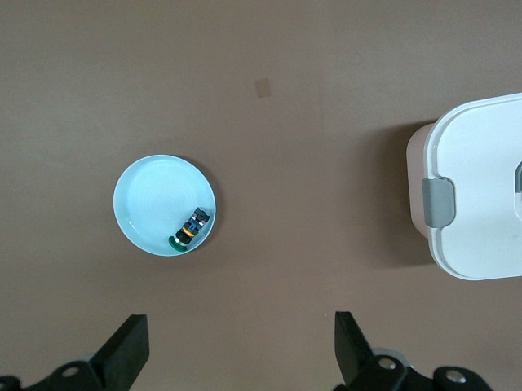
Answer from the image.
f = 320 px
Input: need width of the light blue plate
A: 38.2 centimetres
B: 18.6 centimetres
Output: B
Input: How far away does the light blue plate sit from the point where this was shot?
A: 28.0 centimetres
B: 57.4 centimetres
Output: B
